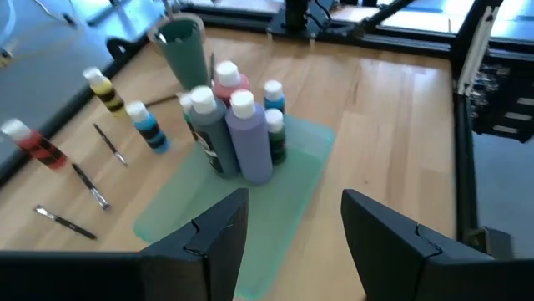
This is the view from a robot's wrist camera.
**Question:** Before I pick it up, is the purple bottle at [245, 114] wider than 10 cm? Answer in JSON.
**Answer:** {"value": false}

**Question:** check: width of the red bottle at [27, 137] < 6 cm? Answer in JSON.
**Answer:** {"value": true}

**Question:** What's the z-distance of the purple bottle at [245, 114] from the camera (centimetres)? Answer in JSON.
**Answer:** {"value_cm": 31.7}

